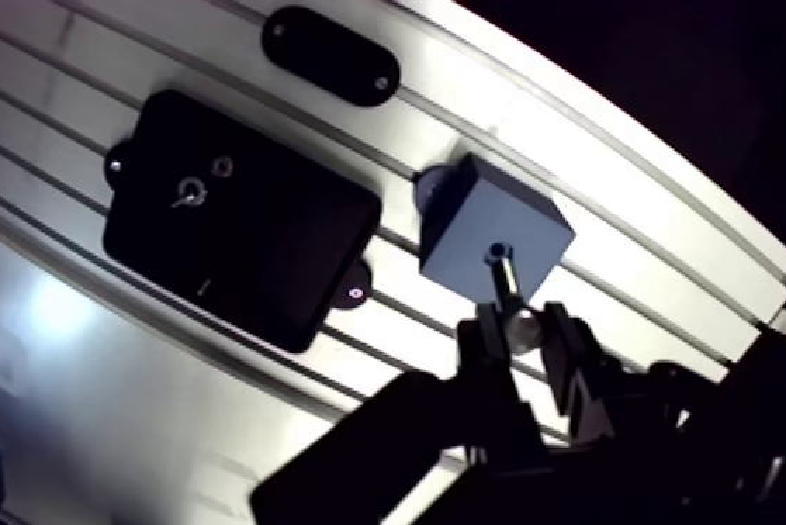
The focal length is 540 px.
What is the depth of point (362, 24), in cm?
34.3
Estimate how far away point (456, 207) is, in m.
0.33
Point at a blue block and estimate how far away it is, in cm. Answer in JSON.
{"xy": [485, 211], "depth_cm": 32.7}
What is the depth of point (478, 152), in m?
0.38
